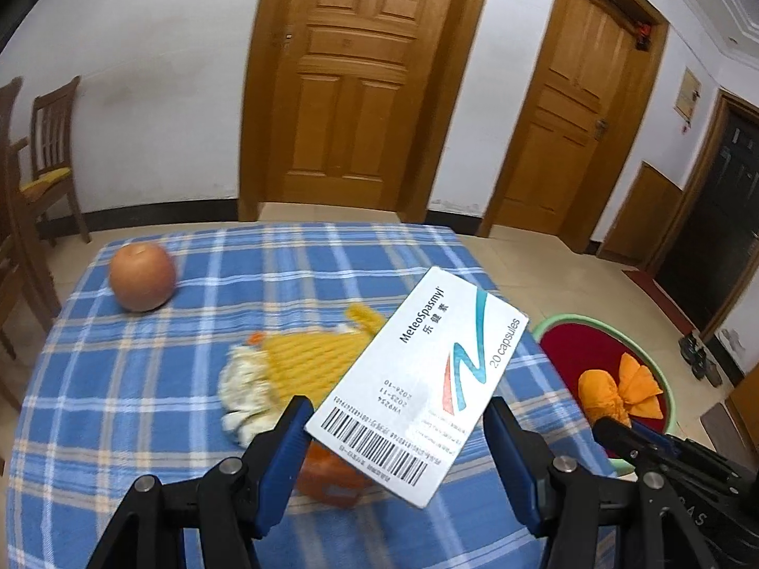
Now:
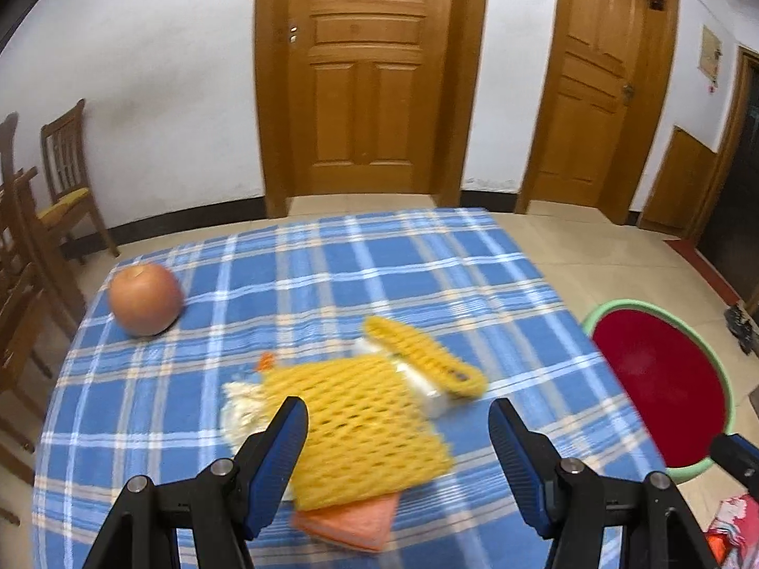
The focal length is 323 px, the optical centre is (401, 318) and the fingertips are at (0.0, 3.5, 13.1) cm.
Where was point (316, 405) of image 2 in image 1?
[306, 378]
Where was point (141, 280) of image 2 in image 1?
[142, 258]
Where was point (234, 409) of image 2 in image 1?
[238, 368]
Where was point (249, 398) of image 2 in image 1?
[252, 359]
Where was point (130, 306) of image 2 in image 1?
[130, 280]
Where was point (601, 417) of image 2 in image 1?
[546, 405]
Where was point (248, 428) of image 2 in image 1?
[248, 388]
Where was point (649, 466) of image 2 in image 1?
[593, 455]
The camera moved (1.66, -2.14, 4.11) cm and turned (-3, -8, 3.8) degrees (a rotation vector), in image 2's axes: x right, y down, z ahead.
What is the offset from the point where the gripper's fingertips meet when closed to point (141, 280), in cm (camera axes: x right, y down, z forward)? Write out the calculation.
Same point in image 1: (142, 258)
Lens distortion: significant, but it mostly cancels in the depth
Without the rotation = (142, 258) rotated by (3, 8, -3.8) degrees = (204, 261)
Shift in x = 204 - 141 = 63 px
Pixels from centre = 204 - 401 = -197 px
Depth = (focal length * move right - pixels from centre * move ahead) / shift = (323 * 1.66 - (-197) * 4.11) / 63 = (536.18 - (-809.67)) / 63 = 1345.85 / 63 = 21.4 cm
Right of the camera: about -23.0 cm
Down from the camera: about -3.3 cm
From the fingertips = (right, down, depth) - fingertips = (-23.0, -3.3, 21.4) - (0.0, 3.5, 13.1) = (-23.0, -6.8, 8.3) cm
If I closed now, would that point be between the fingertips? no
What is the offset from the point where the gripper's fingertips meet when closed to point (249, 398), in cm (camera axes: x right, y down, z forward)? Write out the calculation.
Same point in image 1: (252, 359)
Lens distortion: significant, but it mostly cancels in the depth
Without the rotation = (252, 359) rotated by (3, 8, -3.8) degrees = (307, 348)
Shift in x = 307 - 249 = 58 px
Pixels from centre = 307 - 401 = -94 px
Depth = (focal length * move right - pixels from centre * move ahead) / shift = (323 * 1.66 - (-94) * 4.11) / 58 = (536.18 - (-386.34)) / 58 = 922.52 / 58 = 15.9 cm
Right of the camera: about -8.4 cm
Down from the camera: about 4.4 cm
From the fingertips = (right, down, depth) - fingertips = (-8.4, 4.4, 15.9) - (0.0, 3.5, 13.1) = (-8.4, 0.9, 2.8) cm
If I closed now, would that point be between the fingertips? no
